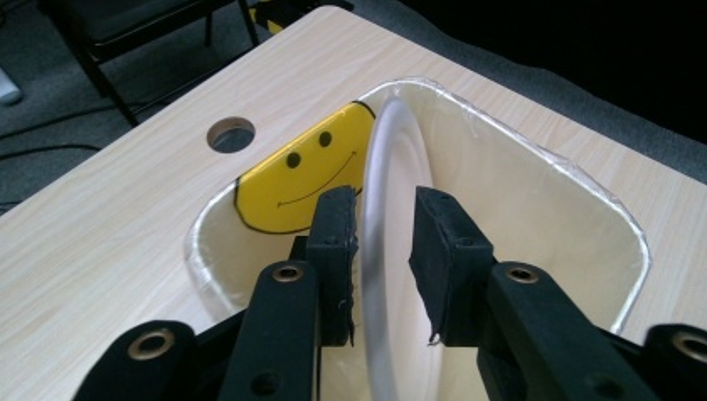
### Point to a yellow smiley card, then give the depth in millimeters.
[295, 171], 189 millimeters

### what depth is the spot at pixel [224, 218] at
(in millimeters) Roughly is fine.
172 millimeters

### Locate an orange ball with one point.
Orange ball not visible

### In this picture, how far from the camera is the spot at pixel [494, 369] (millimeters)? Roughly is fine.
72 millimeters

